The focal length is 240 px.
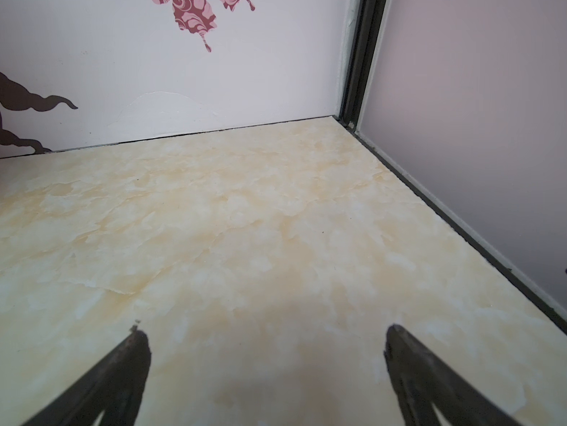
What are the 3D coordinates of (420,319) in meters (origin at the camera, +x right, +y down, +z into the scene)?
(0.105, 0.076, 0.200)

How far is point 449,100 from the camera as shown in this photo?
12.42 inches

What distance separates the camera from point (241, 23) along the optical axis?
0.381 m

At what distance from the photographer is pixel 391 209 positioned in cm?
28.7

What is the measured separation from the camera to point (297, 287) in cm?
21.3

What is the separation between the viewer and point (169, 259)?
226mm

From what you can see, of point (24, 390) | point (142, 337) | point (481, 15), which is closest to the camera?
point (142, 337)

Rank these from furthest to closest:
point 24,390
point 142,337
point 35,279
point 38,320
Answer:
point 35,279 > point 38,320 > point 24,390 > point 142,337

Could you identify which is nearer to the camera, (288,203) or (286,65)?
(288,203)

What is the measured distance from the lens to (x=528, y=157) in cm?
25.4

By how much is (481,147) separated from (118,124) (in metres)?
0.527

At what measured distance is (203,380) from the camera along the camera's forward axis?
0.532 feet

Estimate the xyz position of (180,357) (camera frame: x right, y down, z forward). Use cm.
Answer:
(-7.3, 9.4, 17.0)

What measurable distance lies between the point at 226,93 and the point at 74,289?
36.0cm

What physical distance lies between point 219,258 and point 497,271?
24.9 centimetres

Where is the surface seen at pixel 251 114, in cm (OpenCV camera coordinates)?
(-6.4, -18.0, 46.4)

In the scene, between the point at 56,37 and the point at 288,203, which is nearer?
the point at 288,203

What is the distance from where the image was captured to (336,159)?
358mm

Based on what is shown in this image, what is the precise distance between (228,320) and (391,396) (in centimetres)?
11.8

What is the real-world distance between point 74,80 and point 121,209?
0.243 m

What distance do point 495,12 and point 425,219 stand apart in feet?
0.671

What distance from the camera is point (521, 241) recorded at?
0.909 feet

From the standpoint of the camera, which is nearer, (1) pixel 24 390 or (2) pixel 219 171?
(1) pixel 24 390
